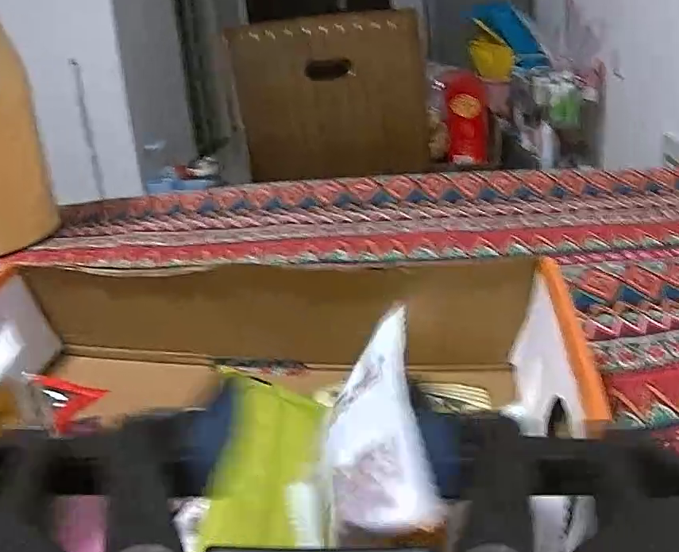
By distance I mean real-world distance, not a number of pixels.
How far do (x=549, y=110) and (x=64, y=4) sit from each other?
2.22 metres

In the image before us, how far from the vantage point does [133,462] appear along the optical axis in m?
0.08

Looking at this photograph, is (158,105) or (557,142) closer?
(557,142)

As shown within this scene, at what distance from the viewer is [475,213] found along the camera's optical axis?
534 millimetres

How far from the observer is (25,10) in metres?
2.40

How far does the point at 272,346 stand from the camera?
340mm

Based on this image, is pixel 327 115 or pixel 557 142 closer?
pixel 327 115

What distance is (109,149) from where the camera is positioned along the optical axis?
2.73 meters

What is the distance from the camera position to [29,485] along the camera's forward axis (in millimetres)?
69

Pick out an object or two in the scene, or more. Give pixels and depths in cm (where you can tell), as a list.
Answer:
- box (287, 310): 32.6 cm
- white packet (380, 437)
- green packet (257, 460): 21.4 cm

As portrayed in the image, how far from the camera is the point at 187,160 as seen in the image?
3394mm

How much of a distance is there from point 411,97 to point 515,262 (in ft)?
2.99

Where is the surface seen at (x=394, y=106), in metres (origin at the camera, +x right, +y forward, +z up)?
(0.109, 1.133, 0.334)

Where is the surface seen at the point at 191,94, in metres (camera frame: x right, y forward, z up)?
(-0.914, 3.467, 1.117)

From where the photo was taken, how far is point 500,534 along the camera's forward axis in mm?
63

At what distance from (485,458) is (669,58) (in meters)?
1.54

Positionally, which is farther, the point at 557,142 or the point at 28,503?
the point at 557,142

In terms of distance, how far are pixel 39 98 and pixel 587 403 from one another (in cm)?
304.9
